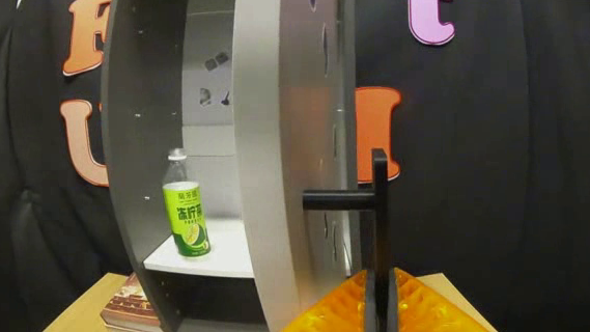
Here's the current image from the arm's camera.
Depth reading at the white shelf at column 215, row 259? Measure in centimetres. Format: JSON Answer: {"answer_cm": 24.0}
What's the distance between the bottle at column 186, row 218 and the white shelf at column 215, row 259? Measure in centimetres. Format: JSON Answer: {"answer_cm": 4.1}
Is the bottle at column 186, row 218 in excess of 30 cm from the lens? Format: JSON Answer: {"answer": false}
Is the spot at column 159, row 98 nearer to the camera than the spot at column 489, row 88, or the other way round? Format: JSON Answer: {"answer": "spot at column 159, row 98"}
